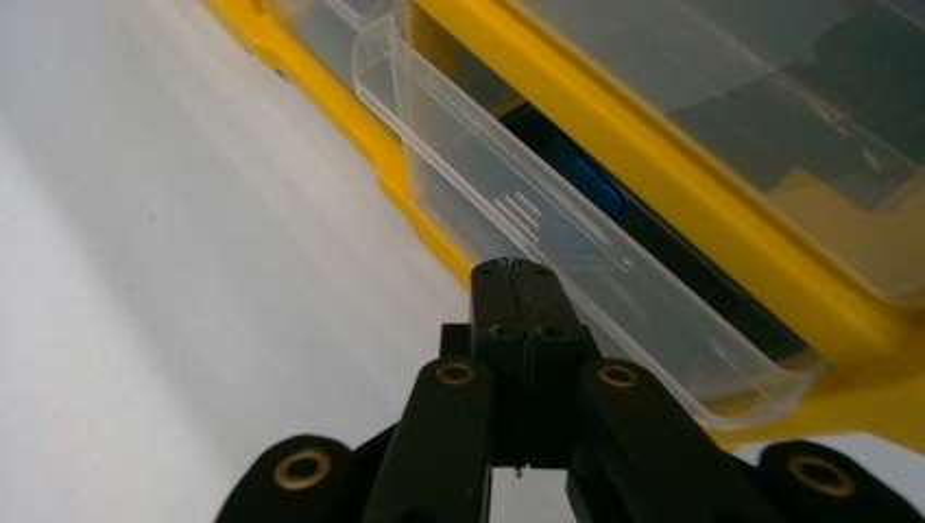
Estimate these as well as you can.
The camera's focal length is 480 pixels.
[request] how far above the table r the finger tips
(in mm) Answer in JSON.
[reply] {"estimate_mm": 81}
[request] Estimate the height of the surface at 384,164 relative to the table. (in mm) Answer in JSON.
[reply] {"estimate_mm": 23}
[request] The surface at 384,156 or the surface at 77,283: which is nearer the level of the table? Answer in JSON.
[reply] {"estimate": "surface at 77,283"}
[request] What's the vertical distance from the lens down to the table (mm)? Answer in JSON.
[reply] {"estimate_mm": 185}
